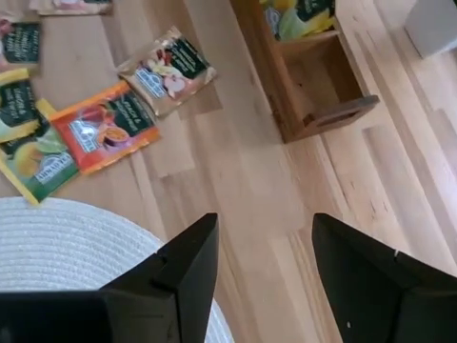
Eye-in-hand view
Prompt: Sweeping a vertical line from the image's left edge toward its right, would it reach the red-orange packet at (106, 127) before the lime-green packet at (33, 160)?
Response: no

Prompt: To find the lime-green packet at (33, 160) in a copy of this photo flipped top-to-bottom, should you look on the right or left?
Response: left

